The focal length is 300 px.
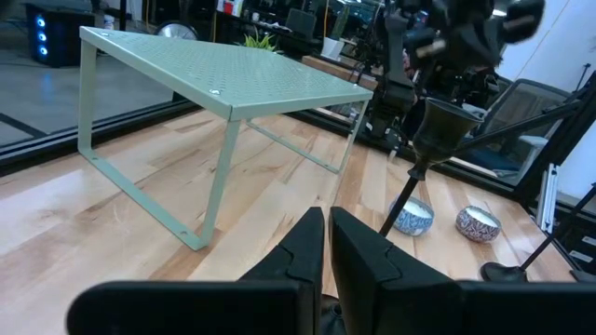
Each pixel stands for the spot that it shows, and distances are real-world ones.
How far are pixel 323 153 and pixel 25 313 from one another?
0.519 metres

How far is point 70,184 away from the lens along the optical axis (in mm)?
337

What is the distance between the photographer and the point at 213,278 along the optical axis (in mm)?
281

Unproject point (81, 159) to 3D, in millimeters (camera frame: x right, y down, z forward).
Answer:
(-280, -15, 382)

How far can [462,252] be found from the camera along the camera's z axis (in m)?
0.449

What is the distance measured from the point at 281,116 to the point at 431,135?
0.558 metres

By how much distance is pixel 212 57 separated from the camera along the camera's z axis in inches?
15.04

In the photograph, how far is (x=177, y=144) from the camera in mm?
492

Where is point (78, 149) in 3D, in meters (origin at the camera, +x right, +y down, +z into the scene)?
(-0.289, -0.028, 0.390)

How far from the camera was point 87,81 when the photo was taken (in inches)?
13.51

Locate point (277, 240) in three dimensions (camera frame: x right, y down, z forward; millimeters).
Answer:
(-27, 81, 354)

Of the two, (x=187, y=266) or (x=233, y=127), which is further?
(x=187, y=266)

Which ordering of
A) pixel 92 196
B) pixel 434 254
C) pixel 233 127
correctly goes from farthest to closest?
pixel 434 254 > pixel 92 196 > pixel 233 127

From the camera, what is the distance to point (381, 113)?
2.327ft

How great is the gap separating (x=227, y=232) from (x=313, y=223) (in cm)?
27.4

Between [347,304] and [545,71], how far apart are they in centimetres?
466.8

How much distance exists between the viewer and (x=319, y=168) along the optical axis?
56.5 cm

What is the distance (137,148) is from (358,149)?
18.84 inches

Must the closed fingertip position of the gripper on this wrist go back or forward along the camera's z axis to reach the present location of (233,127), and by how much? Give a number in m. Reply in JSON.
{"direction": "forward", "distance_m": 0.134}

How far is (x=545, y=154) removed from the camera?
0.715 meters

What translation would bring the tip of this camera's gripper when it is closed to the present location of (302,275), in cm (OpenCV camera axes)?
(-1.0, 0.2, -5.0)

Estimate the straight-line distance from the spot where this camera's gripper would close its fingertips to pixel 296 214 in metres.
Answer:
0.305

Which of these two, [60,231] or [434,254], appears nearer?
[60,231]

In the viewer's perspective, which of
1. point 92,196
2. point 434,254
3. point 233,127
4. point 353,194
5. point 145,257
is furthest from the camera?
point 353,194

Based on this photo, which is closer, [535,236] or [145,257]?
[145,257]

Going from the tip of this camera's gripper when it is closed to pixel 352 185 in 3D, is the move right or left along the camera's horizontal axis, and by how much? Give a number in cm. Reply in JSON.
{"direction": "right", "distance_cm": 8.4}

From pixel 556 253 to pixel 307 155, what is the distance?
49.3 cm
